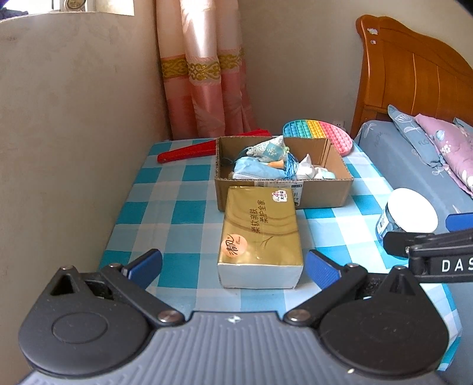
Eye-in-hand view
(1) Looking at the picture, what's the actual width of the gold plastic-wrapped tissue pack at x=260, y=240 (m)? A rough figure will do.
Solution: 0.09 metres
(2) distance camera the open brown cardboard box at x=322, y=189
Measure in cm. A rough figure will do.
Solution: 34 centimetres
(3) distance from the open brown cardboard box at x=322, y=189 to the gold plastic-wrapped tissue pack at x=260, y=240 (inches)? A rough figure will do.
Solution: 6 inches
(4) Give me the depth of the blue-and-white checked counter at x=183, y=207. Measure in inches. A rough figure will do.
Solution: 15 inches
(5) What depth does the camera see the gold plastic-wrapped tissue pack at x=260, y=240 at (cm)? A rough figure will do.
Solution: 25 centimetres
